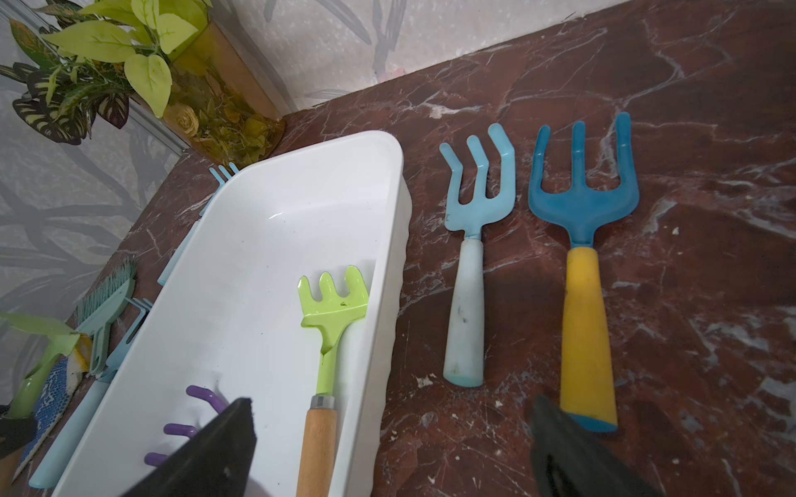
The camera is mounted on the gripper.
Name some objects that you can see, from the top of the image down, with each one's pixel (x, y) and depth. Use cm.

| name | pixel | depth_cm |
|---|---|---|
| green leafy plant | [103, 52] | 29.5 |
| glass vase | [216, 104] | 43.2 |
| teal brush | [95, 312] | 46.3 |
| white plastic tray | [227, 318] | 32.0 |
| light blue garden fork | [463, 364] | 18.0 |
| purple garden fork | [154, 459] | 25.5 |
| green fork wooden handle | [317, 463] | 18.9 |

